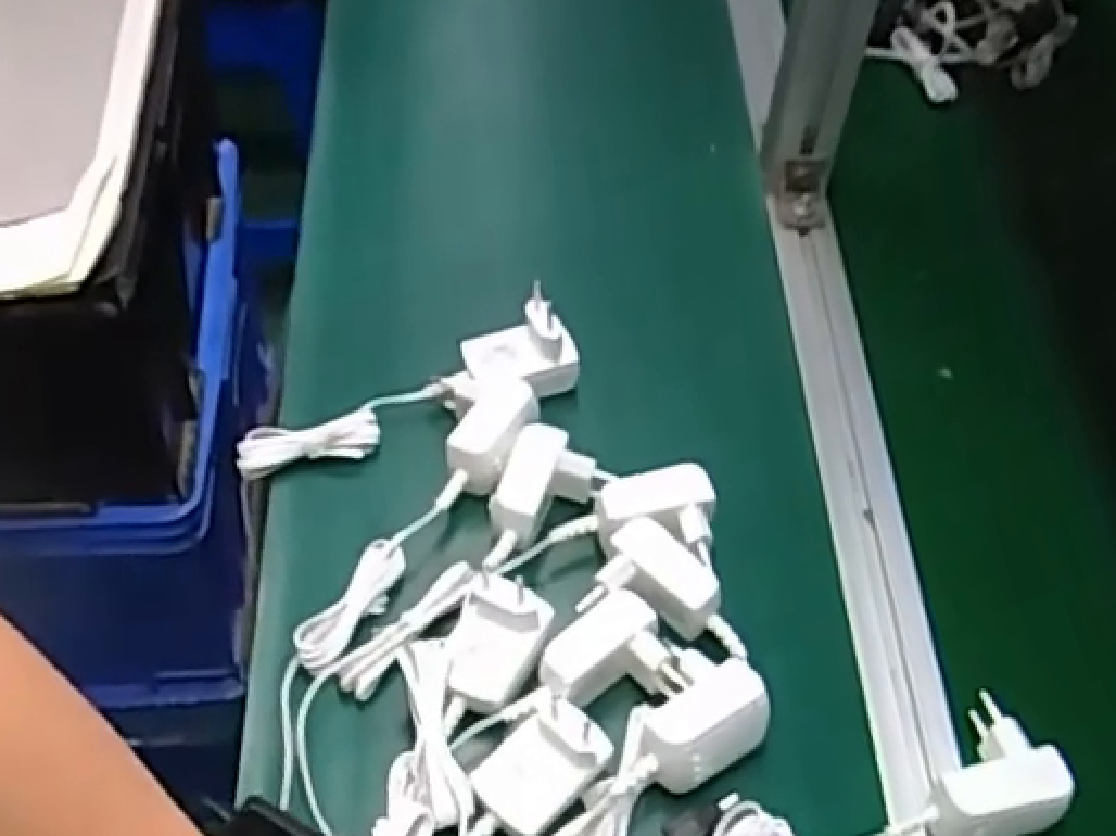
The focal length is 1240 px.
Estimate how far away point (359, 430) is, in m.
0.641
